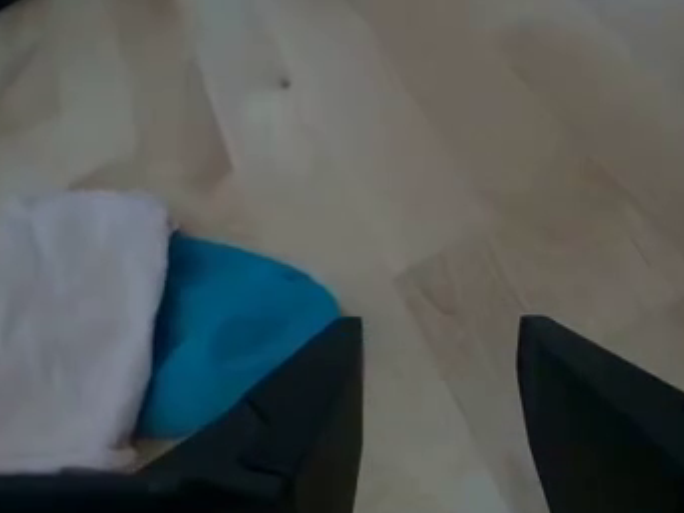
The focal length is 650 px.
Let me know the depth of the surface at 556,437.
0.088 m.
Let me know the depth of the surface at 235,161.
0.317 m.
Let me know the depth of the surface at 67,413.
0.245 m.
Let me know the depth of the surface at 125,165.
0.346 m.
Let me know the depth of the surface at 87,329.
0.253 m.
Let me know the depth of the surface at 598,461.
0.075 m.
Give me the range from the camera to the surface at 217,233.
0.296 m.
